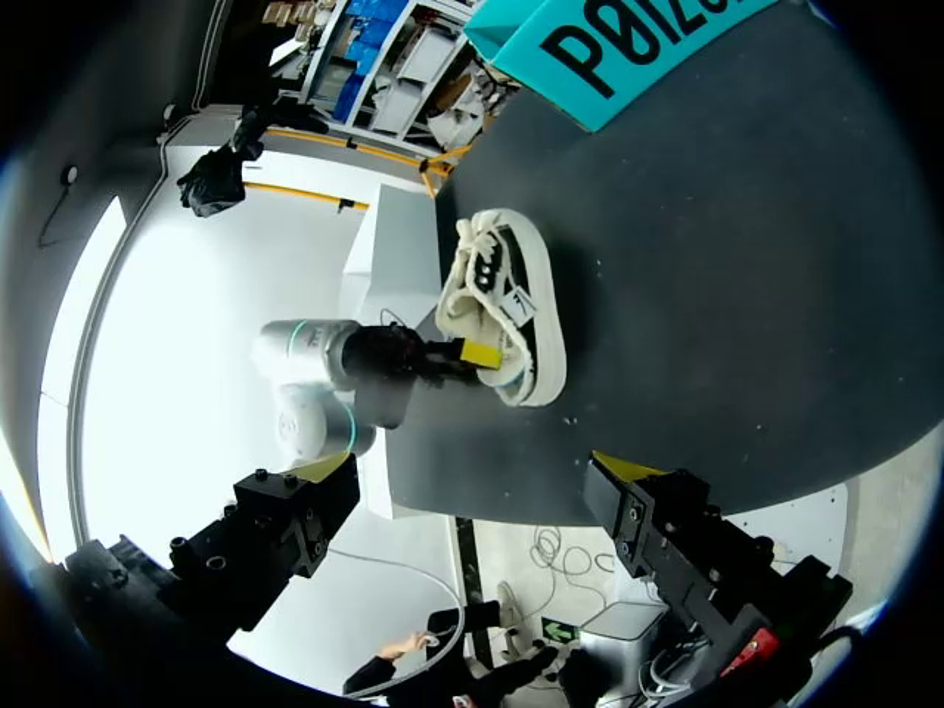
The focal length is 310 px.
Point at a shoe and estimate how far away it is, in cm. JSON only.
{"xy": [499, 306], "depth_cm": 30.0}
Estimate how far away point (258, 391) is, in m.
1.312
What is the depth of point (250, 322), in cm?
136.4
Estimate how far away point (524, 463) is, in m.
0.345
